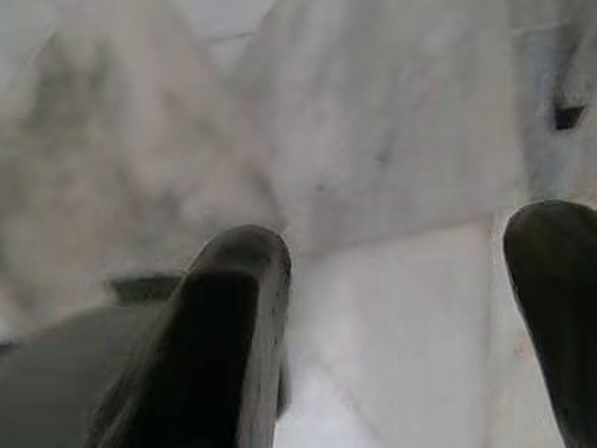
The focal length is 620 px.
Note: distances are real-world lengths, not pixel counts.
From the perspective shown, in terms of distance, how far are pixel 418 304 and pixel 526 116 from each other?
0.701 feet

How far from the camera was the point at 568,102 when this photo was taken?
56.6cm

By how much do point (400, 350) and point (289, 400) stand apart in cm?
12.3

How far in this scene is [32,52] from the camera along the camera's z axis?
614 millimetres

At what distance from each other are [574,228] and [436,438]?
57.9 cm

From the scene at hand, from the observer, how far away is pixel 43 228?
0.62m

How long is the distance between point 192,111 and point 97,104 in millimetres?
95

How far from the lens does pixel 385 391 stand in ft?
2.02

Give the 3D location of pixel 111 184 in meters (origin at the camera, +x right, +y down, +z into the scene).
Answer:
(-0.188, -0.040, 0.619)

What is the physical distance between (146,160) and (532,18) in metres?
0.40

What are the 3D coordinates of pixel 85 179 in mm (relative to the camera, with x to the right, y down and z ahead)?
(-214, -44, 620)

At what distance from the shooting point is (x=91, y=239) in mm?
622

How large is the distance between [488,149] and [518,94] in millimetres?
61

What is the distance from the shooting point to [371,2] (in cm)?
60.0

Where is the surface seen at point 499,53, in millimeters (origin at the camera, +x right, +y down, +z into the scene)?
(196, -166, 597)

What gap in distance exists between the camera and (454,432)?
61.5cm

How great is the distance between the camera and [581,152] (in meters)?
0.60

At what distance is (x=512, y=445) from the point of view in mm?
613
